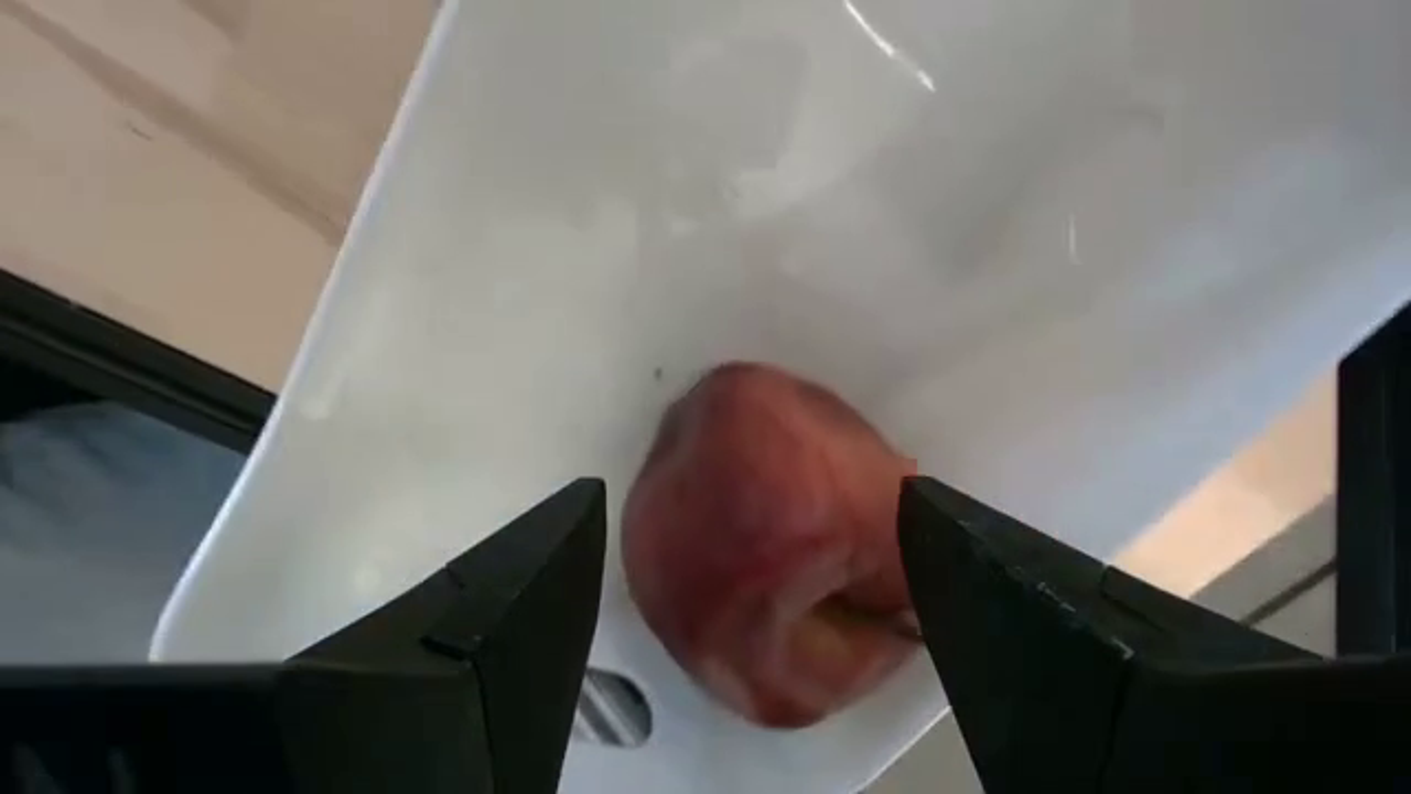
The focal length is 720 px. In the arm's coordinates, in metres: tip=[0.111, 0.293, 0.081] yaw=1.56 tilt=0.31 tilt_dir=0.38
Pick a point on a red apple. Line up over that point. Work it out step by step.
Red apple: pixel (761, 559)
Spot straight below the gripper: (708, 273)
Offset right in the picture ≈ 0.002 m
Offset up in the picture ≈ -0.024 m
Picture right, in the arm's axes = (cos(yaw), sin(yaw)) = (cos(1.56), sin(1.56)) = (0.011, 1.000)
Picture up, in the arm's axes = (-sin(yaw), cos(yaw)) = (-1.000, 0.011)
Move = offset right × picture right + offset up × picture up = 0.002 × (0.011, 1.000) + (-0.024) × (-1.000, 0.011) = (0.024, 0.002) m
New position = tip + move = (0.111, 0.293) + (0.024, 0.002) = (0.135, 0.295) m
Distance to move = √(0.024² + 0.002²) = 0.024 m
Lined up before moving (within 0.02 m)? 0.024 ≥ 0.02, so no
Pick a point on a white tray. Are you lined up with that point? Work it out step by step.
White tray: pixel (1026, 210)
Spot straight below the gripper: (708, 273)
Offset right in the picture ≈ 0.079 m
Offset up in the picture ≈ 0.012 m
Picture right, in the arm's axes = (cos(yaw), sin(yaw)) = (cos(1.56), sin(1.56)) = (0.011, 1.000)
Picture up, in the arm's axes = (-sin(yaw), cos(yaw)) = (-1.000, 0.011)
Move = offset right × picture right + offset up × picture up = 0.079 × (0.011, 1.000) + 0.012 × (-1.000, 0.011) = (-0.011, 0.079) m
New position = tip + move = (0.111, 0.293) + (-0.011, 0.079) = (0.100, 0.372) m
Distance to move = √((-0.011)² + 0.079²) = 0.080 m
Lined up (within 0.02 m)? 0.080 ≥ 0.02, so no
